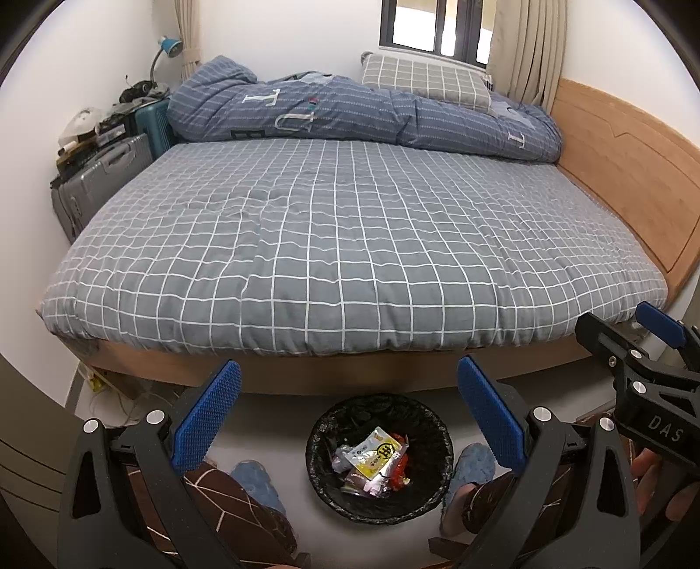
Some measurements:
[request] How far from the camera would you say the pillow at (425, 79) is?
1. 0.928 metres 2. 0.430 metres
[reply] 1
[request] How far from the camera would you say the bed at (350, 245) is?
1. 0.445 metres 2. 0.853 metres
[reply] 1
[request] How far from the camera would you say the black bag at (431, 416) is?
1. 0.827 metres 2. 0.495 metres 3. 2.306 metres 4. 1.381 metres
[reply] 2
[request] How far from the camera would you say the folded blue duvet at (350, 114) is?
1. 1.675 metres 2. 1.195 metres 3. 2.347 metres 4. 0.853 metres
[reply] 4
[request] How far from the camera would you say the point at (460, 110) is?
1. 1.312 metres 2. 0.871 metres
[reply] 2
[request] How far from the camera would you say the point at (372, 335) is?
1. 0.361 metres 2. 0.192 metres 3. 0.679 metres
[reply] 1
